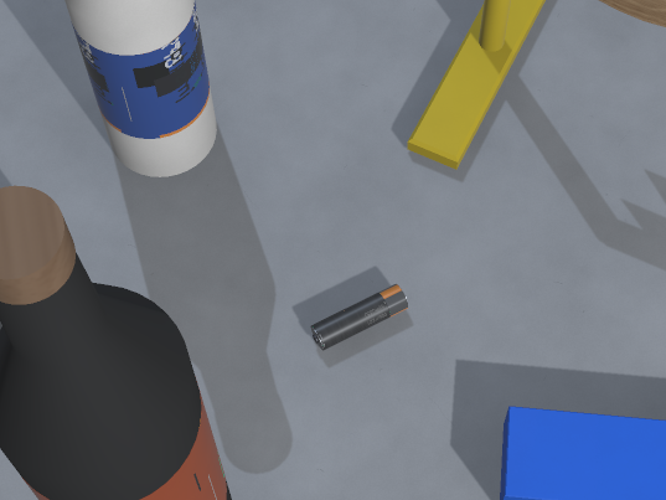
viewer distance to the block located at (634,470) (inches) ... 24.7
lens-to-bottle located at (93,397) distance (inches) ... 17.4
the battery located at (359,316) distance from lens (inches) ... 26.7
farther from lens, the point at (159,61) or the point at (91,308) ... point at (159,61)
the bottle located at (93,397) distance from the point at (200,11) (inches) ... 15.4
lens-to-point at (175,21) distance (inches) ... 24.7
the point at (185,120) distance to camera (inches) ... 27.4
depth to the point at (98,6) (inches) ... 23.8
